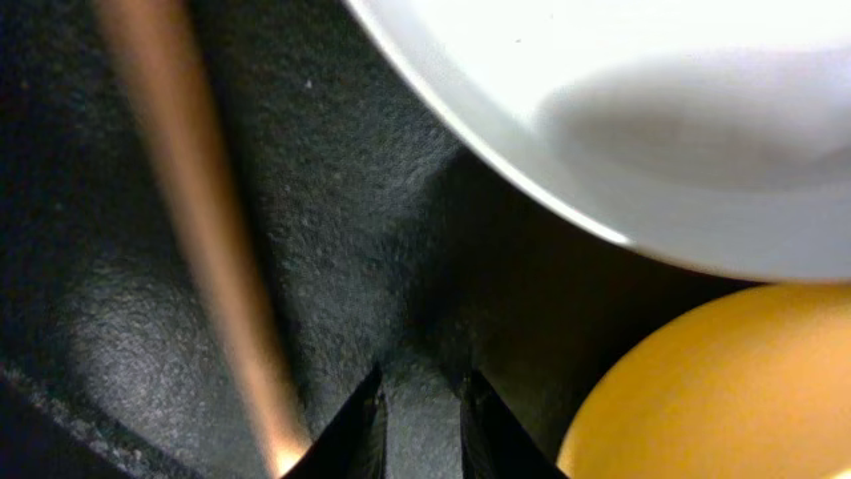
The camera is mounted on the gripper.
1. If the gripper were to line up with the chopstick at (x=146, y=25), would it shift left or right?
left
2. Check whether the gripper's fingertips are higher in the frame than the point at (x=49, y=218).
no
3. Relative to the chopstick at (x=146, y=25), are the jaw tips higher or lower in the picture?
lower
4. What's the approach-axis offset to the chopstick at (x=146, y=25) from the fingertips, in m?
0.006 m
